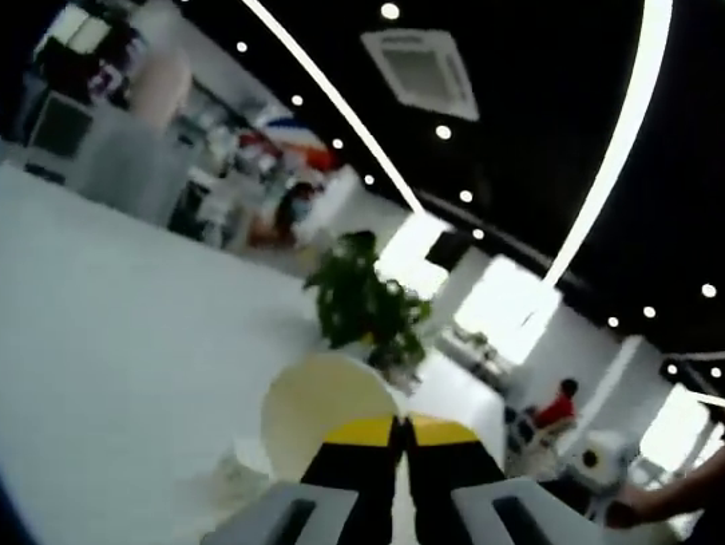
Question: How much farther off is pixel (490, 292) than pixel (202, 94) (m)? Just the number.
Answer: 1.72

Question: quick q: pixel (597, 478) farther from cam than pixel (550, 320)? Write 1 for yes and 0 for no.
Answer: 0

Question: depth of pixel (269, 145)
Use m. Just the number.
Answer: 4.55

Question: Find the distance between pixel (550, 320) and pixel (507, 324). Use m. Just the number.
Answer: 0.86

